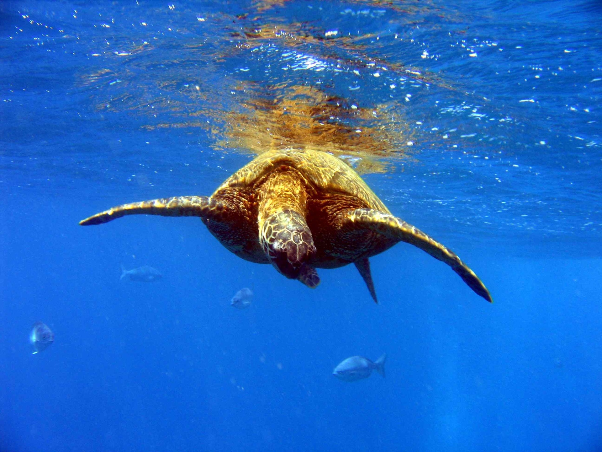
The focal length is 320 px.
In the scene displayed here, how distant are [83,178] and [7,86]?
1546 centimetres

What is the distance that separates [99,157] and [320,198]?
18.1 m

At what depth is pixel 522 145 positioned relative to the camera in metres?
10.4

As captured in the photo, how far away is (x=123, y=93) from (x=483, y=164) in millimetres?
12878

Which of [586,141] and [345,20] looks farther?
[586,141]

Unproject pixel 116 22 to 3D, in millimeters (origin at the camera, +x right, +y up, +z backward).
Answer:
(-3827, 4230, -6742)

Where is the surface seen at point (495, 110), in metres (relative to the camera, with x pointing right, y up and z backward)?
(5.13, 3.06, -8.56)

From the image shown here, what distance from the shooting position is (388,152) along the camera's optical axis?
1228 cm

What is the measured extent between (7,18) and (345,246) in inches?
337

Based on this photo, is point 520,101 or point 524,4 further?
point 520,101

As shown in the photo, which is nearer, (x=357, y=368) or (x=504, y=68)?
(x=504, y=68)

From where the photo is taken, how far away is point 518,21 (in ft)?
18.6

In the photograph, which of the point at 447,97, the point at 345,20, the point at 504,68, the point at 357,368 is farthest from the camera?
the point at 357,368

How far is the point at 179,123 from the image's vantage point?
1215 cm

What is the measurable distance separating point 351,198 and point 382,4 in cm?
350

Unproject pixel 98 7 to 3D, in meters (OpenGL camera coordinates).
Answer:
(-3.96, 4.27, -6.34)

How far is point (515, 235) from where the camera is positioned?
89.9 feet

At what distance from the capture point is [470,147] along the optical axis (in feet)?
36.5

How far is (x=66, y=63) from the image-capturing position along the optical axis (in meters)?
8.55

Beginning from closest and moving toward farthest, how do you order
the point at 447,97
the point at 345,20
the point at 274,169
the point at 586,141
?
the point at 274,169 → the point at 345,20 → the point at 447,97 → the point at 586,141

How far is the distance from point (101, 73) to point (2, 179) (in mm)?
23930

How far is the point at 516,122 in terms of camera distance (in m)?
9.09

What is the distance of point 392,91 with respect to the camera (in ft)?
26.8
